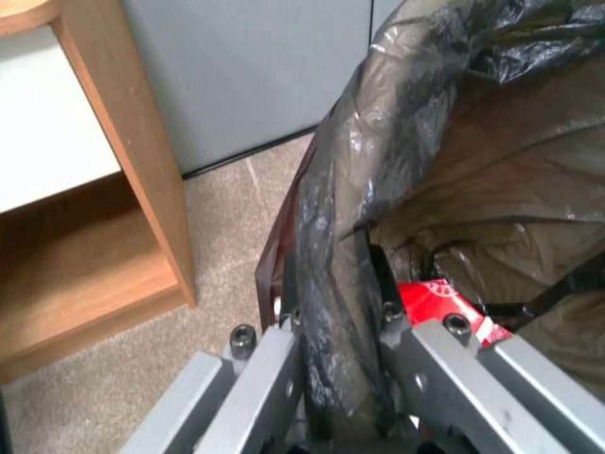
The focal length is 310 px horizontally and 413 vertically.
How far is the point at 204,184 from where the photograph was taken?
825 millimetres

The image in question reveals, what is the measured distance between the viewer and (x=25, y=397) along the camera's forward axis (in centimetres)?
56.3

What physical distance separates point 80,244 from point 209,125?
347mm

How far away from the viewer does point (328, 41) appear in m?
0.750

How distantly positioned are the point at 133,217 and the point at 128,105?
0.277m

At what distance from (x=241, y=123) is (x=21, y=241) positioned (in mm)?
527

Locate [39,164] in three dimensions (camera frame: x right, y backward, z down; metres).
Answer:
(-0.302, -0.353, -0.056)

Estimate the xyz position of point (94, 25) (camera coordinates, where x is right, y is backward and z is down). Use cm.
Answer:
(-26.0, -38.5, -19.3)

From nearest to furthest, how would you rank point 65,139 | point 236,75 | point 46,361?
point 65,139
point 46,361
point 236,75

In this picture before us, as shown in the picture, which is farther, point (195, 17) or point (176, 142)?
point (176, 142)

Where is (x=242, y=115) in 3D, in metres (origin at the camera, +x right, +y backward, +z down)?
(-0.153, -0.793, -0.220)

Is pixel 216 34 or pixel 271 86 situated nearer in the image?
pixel 216 34

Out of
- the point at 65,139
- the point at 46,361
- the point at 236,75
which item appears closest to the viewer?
the point at 65,139

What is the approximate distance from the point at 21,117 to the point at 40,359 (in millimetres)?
424

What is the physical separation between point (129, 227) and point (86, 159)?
31.6cm

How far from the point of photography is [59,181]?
37.5 centimetres

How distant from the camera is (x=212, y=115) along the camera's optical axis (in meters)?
0.763

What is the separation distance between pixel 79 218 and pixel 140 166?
360mm

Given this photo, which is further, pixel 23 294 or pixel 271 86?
pixel 271 86

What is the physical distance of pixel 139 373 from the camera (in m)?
0.570

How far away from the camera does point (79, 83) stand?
0.322m

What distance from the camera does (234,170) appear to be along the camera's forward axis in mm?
842

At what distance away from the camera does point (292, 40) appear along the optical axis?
71.9 cm
